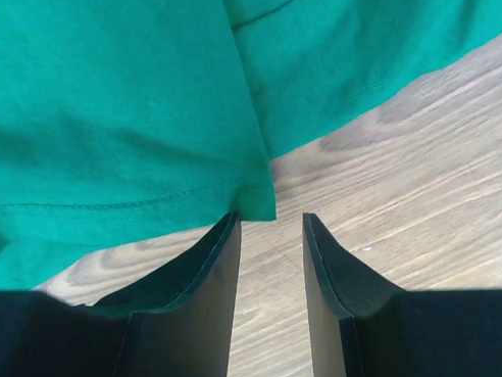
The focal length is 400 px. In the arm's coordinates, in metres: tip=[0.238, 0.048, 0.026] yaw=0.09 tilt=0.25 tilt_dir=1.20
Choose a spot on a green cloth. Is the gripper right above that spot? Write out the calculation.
Green cloth: pixel (142, 63)
Where the gripper would land: (268, 207)
Offset right in the image ≈ -0.035 m
Offset up in the image ≈ 0.061 m
Image right, in the arm's axes = (cos(yaw), sin(yaw)) = (cos(0.09), sin(0.09)) = (0.996, 0.090)
Image up, in the arm's axes = (-sin(yaw), cos(yaw)) = (-0.090, 0.996)
Move = offset right × image right + offset up × image up = -0.035 × (0.996, 0.090) + 0.061 × (-0.090, 0.996) = (-0.040, 0.058) m
Target = tip + move = (0.238, 0.048) + (-0.040, 0.058) = (0.198, 0.106) m
Distance to move = √((-0.040)² + 0.058²) = 0.070 m
Lined up (within 0.02 m)? 0.070 ≥ 0.02, so no
